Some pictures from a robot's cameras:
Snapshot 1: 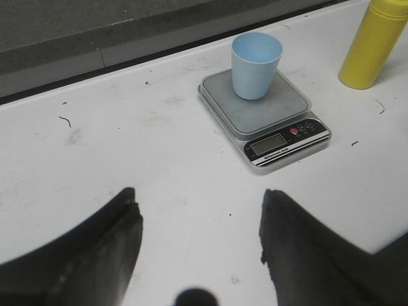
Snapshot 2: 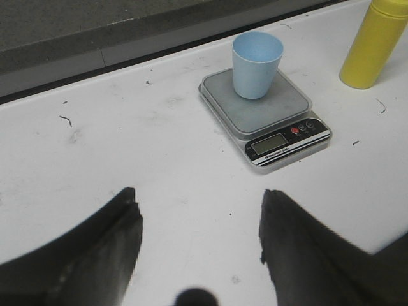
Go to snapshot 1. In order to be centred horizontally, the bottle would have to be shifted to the left.
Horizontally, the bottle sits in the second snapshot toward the right.
